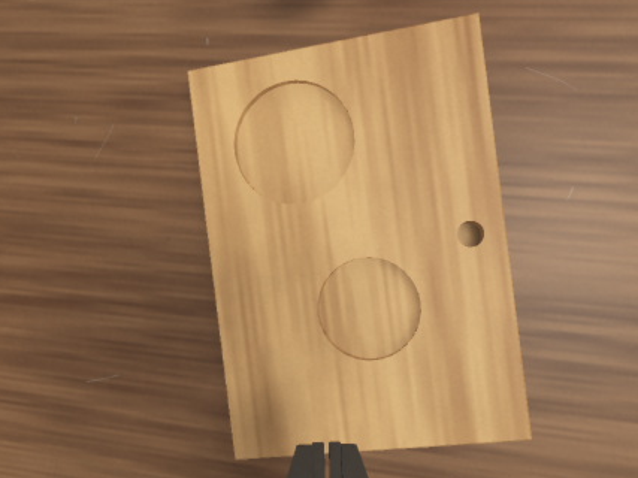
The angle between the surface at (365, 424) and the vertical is 90 deg.
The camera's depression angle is 80 deg.
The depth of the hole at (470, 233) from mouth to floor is 0.4 in.
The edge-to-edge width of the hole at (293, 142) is 1.6 in.
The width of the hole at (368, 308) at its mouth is 1.3 in.
